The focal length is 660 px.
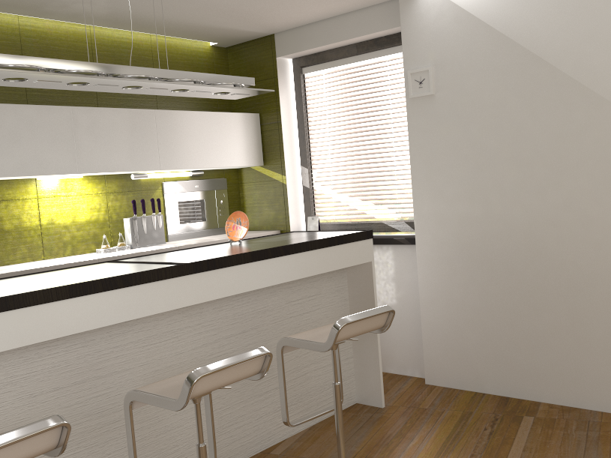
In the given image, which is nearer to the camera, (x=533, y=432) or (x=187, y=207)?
(x=533, y=432)

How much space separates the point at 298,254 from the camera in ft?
11.9

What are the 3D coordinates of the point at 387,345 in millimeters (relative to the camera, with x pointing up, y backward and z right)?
(-864, -4939, 607)

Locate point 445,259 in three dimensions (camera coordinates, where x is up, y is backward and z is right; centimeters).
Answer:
(-20, -442, 93)

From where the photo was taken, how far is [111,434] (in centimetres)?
297

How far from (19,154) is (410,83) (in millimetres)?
2506

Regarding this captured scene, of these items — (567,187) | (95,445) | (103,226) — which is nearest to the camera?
(95,445)

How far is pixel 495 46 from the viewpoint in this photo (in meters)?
4.04

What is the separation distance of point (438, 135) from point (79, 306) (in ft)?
8.65

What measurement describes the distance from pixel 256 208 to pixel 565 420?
297cm

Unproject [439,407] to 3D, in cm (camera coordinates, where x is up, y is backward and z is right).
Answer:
(-111, -414, 84)

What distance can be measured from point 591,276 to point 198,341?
2.25 metres

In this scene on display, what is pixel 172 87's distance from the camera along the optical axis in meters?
3.32

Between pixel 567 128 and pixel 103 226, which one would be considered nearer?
pixel 567 128

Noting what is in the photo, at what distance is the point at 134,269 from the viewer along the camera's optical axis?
9.86 feet

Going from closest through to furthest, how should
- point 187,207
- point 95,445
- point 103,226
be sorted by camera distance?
1. point 95,445
2. point 103,226
3. point 187,207

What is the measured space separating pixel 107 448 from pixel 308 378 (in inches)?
54.0

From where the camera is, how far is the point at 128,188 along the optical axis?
4937 mm

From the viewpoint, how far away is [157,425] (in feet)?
10.3

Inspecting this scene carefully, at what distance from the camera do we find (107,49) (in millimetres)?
4821

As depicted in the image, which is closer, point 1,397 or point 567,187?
point 1,397

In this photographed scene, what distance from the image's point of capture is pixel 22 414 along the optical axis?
8.74 ft

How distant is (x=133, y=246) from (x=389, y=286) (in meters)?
1.88
